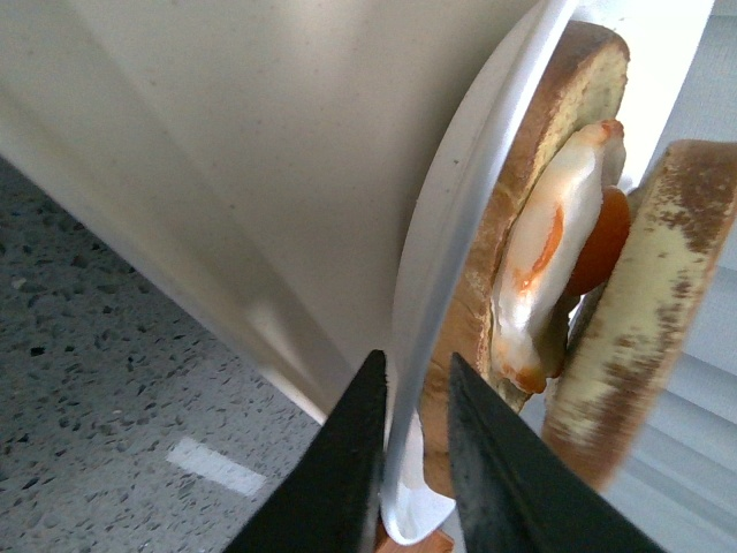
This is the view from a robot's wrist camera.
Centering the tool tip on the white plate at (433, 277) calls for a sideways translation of 0.003 metres to the right.
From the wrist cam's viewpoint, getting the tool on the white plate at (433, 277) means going up.
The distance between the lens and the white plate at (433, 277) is 0.086 metres.
